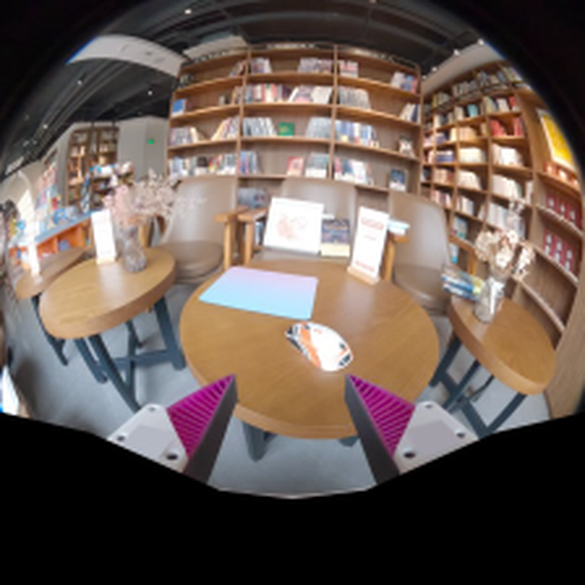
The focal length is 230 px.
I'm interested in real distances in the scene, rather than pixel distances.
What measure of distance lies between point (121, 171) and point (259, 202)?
4.274m

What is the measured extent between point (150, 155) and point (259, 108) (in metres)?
4.826

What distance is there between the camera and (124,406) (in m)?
0.688

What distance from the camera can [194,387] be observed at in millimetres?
853

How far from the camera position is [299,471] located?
0.604 meters

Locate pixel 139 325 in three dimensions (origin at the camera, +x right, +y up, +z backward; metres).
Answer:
(-0.925, -0.202, -1.145)

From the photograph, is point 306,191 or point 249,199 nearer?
point 306,191

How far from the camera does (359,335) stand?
44.7 centimetres

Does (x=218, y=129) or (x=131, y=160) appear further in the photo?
(x=131, y=160)

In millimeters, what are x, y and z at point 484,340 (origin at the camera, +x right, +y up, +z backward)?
(507, -130, -428)

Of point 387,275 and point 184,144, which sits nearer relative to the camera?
point 387,275

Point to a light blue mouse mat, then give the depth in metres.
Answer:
(262,293), 0.559 metres

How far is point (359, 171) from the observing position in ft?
5.899

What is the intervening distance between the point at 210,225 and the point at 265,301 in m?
0.946

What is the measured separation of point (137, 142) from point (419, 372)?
22.110 ft

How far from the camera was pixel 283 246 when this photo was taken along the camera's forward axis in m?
1.158

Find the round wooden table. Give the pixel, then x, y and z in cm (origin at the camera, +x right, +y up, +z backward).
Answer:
(262, 379), at (-4.7, -13.6, -33.4)

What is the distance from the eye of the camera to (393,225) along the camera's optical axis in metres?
0.915

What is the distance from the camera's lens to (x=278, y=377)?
1.122 ft
